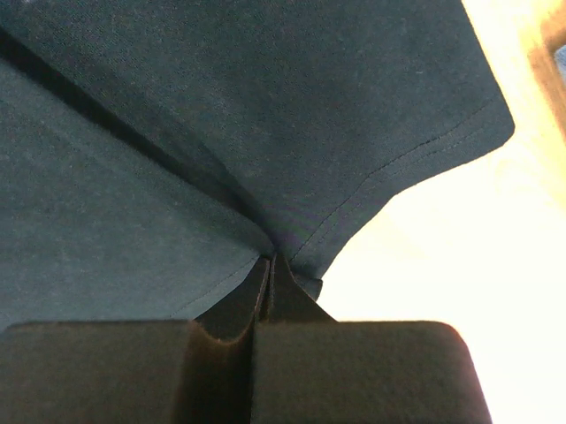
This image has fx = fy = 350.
(1) Note to self: check how much farther point 187,303 is from the camera than point 172,34.
Solution: Around 9.3 centimetres.
(2) how far away is point 309,214 from the camera in this shot
Solution: Around 15.8 centimetres.
(3) In this picture, how far from the camera is point 16,23?
Solution: Around 9.4 centimetres.
